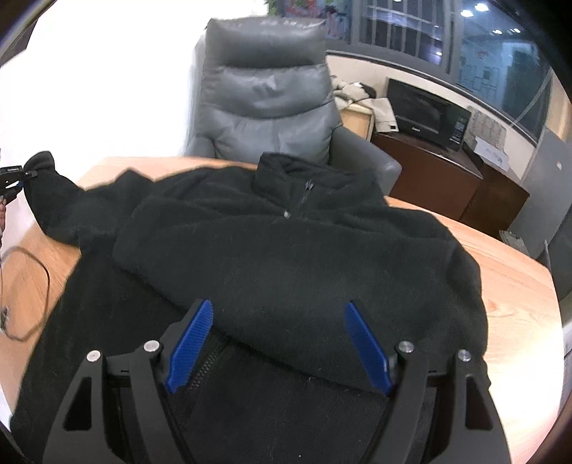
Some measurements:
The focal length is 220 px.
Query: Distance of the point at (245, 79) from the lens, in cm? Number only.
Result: 67.5
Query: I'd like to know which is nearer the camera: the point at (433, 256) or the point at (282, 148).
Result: point at (433, 256)
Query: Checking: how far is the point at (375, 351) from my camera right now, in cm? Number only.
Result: 7.2
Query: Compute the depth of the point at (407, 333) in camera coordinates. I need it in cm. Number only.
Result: 18.9
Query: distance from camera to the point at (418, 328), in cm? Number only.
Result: 19.0
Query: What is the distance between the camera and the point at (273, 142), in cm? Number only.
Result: 82.0
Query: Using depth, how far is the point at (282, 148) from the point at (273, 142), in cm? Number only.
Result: 4.3
